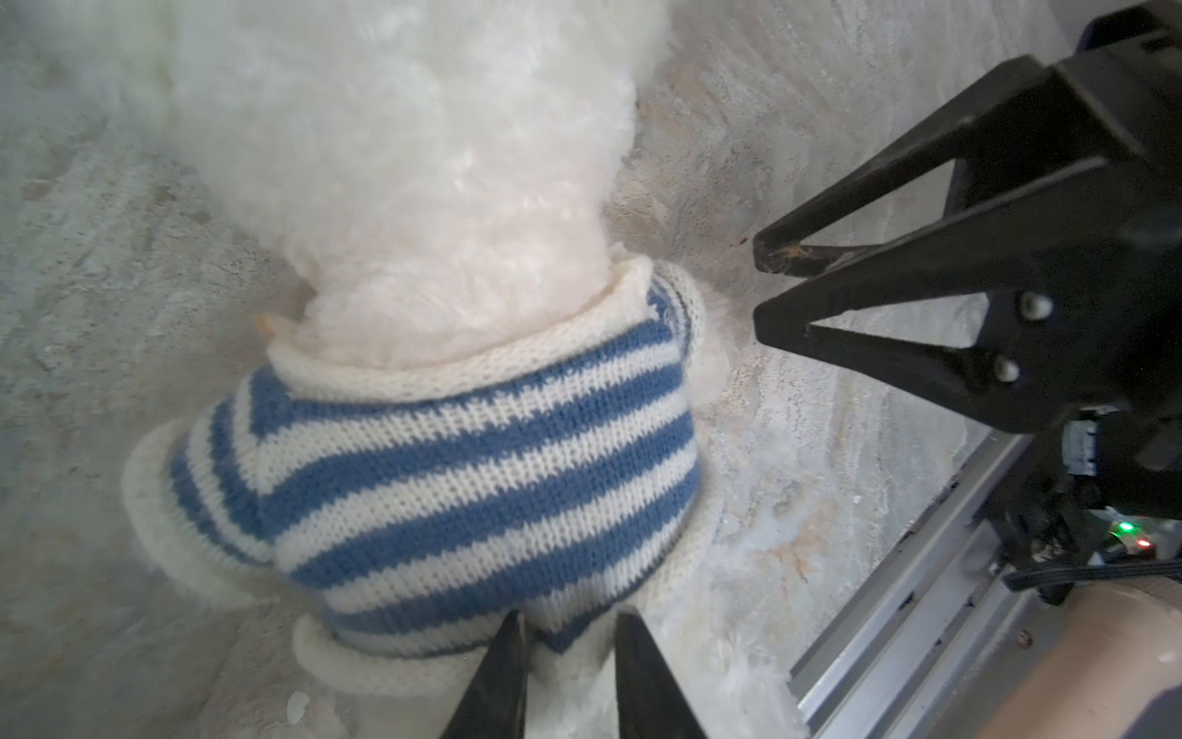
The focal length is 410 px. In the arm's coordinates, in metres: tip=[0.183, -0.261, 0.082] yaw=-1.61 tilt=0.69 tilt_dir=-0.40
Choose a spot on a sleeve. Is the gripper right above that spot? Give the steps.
Sleeve: pixel (191, 494)
Spot straight below the gripper: (567, 632)
Error right in the image ≈ -0.085 m
Error up in the image ≈ 0.030 m
Image right, in the arm's axes = (cos(yaw), sin(yaw)) = (cos(-1.61), sin(-1.61)) = (-0.039, -0.999)
Image up, in the arm's axes = (-sin(yaw), cos(yaw)) = (0.999, -0.039)
Move = error right × image right + error up × image up = -0.085 × (-0.039, -0.999) + 0.030 × (0.999, -0.039) = (0.033, 0.084) m
Target = tip + move = (0.183, -0.261) + (0.033, 0.084) = (0.216, -0.177) m
Length of the move = √(0.033² + 0.084²) = 0.090 m
Lined up (within 0.02 m)? 0.090 ≥ 0.02, so no
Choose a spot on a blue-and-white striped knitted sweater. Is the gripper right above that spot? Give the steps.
Blue-and-white striped knitted sweater: pixel (482, 501)
Spot straight below the gripper: (567, 632)
Error right in the image ≈ -0.020 m
Error up in the image ≈ 0.028 m
Image right, in the arm's axes = (cos(yaw), sin(yaw)) = (cos(-1.61), sin(-1.61)) = (-0.039, -0.999)
Image up, in the arm's axes = (-sin(yaw), cos(yaw)) = (0.999, -0.039)
Move = error right × image right + error up × image up = -0.020 × (-0.039, -0.999) + 0.028 × (0.999, -0.039) = (0.029, 0.019) m
Target = tip + move = (0.183, -0.261) + (0.029, 0.019) = (0.212, -0.242) m
Length of the move = √(0.029² + 0.019²) = 0.035 m
Lined up (within 0.02 m)? 0.035 ≥ 0.02, so no
